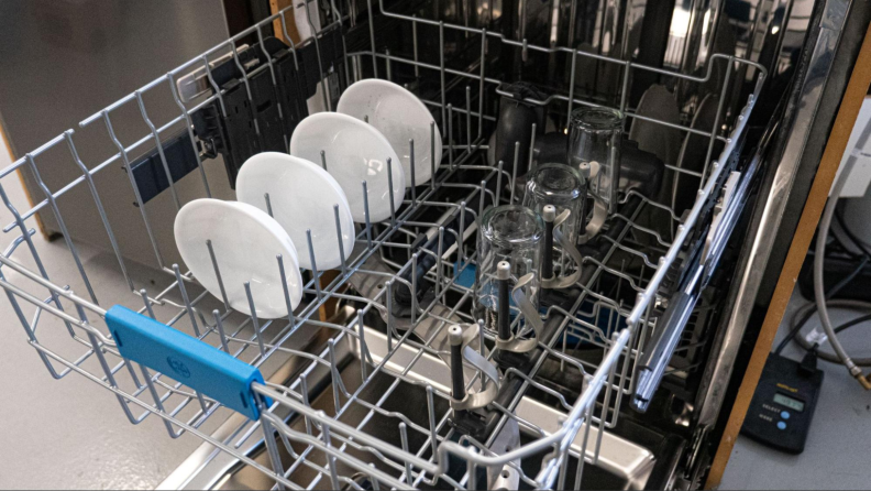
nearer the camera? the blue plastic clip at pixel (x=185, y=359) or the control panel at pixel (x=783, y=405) blue plastic clip
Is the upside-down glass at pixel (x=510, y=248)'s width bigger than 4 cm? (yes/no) Yes
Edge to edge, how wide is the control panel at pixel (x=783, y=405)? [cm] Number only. 7.8
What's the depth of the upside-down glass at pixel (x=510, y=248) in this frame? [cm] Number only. 101.4
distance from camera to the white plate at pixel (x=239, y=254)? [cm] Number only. 103.1
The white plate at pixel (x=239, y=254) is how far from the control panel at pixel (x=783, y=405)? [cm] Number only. 76.3
